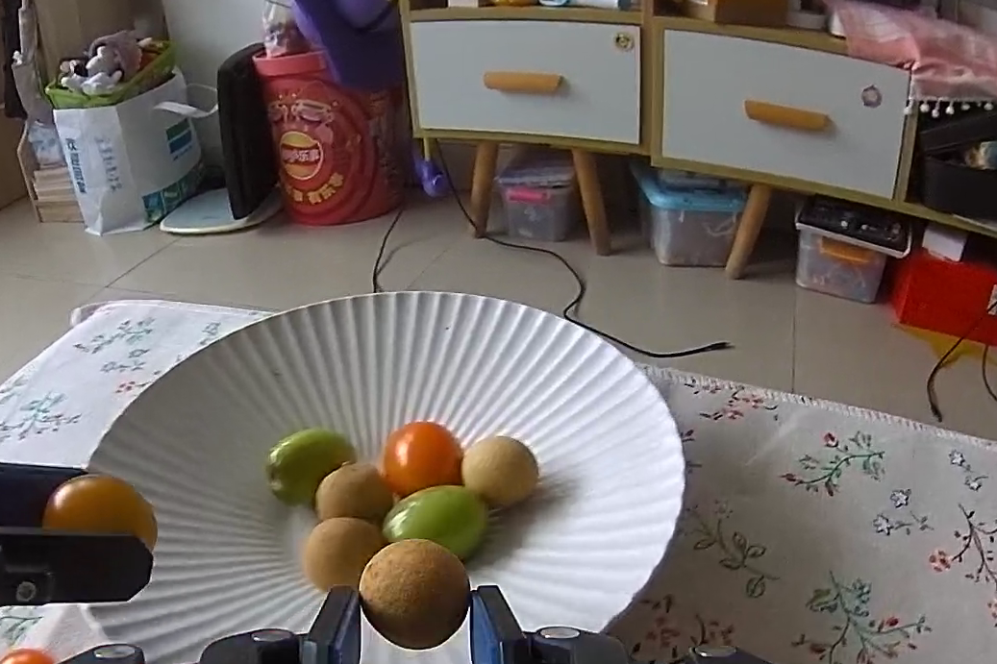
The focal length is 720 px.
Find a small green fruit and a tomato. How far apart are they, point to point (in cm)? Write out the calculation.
Small green fruit: at (304, 458), depth: about 25.5 cm
Tomato: at (421, 454), depth: about 24.6 cm
Difference in the image plane: about 4.2 cm
Depth difference = 25.5 - 24.6 = 0.9 cm
Straight-line distance = sqrt(difference in the image plane^2 + depth difference^2) = sqrt(4.2^2 + 0.9^2) = 4.3 cm
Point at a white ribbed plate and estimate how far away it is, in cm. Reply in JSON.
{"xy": [362, 368], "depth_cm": 30.2}
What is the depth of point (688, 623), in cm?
21.4
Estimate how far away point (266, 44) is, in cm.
120.8
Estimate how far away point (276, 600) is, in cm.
22.5
